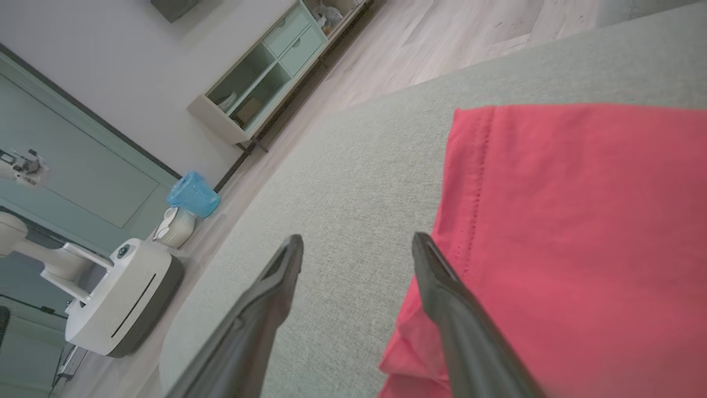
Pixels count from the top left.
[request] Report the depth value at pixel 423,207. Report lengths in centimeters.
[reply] 18.7 cm
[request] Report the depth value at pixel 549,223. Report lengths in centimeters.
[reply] 10.4 cm
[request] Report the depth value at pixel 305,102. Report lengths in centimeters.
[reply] 202.3 cm
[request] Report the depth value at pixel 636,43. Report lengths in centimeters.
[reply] 16.7 cm
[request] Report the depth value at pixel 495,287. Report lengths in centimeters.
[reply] 10.4 cm
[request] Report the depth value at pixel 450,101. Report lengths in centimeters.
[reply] 25.5 cm
